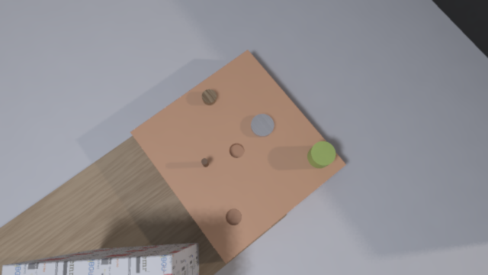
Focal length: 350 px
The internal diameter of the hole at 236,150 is 0.8 in.
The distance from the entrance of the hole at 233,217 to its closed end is 0.5 in.
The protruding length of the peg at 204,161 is 0.8 in.
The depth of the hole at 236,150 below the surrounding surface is 0.4 in.
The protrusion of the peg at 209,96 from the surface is 0.4 in.
